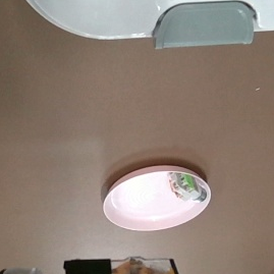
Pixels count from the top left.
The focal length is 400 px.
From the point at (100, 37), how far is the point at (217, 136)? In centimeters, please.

36.0

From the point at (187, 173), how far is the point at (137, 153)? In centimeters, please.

8.9

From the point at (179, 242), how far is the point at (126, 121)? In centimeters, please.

39.8

